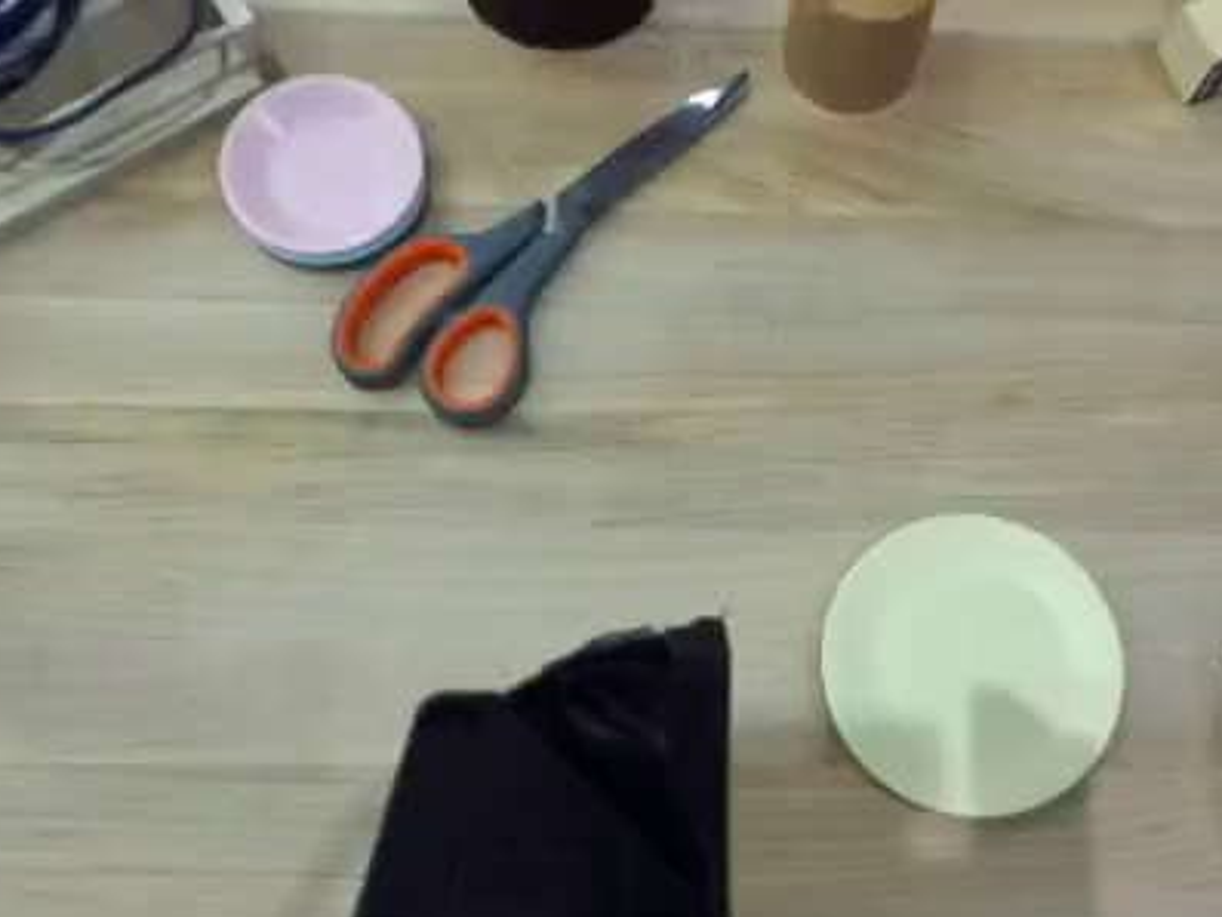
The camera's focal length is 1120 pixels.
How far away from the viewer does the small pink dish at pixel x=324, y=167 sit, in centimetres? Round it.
45 cm.
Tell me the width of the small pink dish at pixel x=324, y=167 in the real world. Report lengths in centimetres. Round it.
8 cm.
